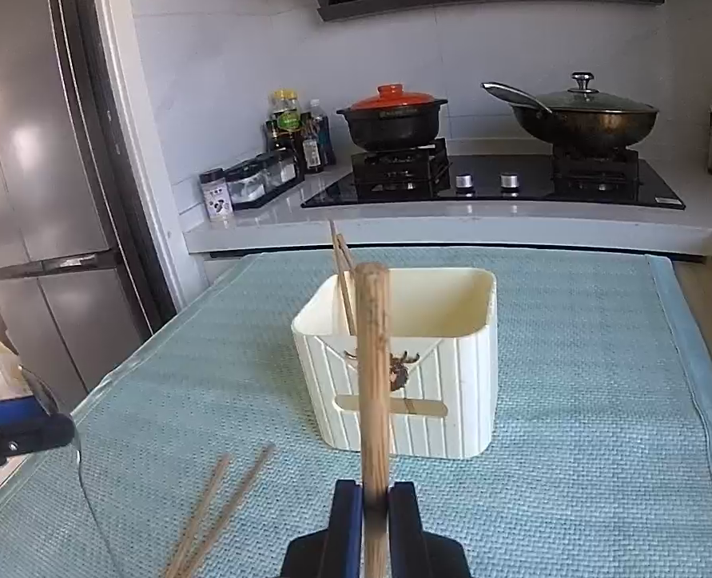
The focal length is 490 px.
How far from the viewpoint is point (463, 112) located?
1.265 m

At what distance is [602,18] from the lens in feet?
3.299

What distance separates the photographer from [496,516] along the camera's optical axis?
0.333 meters

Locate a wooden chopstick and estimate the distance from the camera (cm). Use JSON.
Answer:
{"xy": [372, 370], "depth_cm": 11.8}

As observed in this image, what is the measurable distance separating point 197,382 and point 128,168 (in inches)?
22.24

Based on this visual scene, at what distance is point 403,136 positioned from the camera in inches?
40.85

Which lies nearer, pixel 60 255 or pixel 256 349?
pixel 256 349

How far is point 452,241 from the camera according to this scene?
0.821 m

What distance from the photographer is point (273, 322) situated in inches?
27.28

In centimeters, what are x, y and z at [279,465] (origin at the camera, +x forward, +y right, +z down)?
(43.2, -7.3, 16.2)

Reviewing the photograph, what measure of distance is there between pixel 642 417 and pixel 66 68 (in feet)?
3.898

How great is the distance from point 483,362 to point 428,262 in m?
0.432

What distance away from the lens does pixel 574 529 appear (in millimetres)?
308

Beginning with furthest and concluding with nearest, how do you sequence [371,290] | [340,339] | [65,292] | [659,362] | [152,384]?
1. [65,292]
2. [152,384]
3. [659,362]
4. [340,339]
5. [371,290]

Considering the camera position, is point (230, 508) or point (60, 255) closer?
point (230, 508)

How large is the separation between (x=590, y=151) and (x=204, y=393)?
827mm

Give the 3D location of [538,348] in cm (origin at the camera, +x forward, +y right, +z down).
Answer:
(52.8, 20.8, 6.4)

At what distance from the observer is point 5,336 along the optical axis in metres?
1.617
